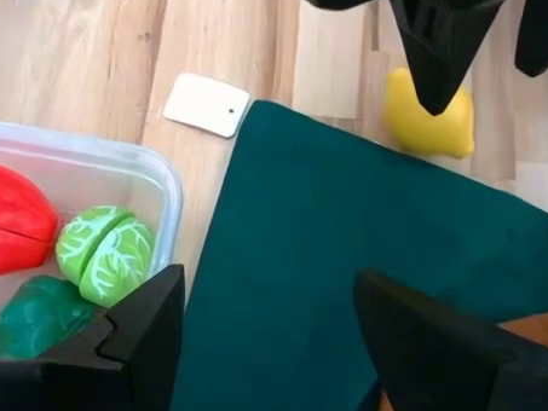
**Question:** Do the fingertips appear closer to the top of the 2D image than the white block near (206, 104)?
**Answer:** Nope.

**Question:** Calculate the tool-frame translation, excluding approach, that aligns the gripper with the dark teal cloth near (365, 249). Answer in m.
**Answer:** Shift 0.07m right and 0.04m down.

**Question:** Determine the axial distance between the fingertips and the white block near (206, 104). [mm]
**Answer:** About 171mm.

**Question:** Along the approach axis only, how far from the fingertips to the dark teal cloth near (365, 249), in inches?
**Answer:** 4in along the approach axis.

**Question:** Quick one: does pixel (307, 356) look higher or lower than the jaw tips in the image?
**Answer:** Pixel (307, 356) is lower in the image.

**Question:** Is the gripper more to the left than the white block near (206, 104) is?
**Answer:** nope

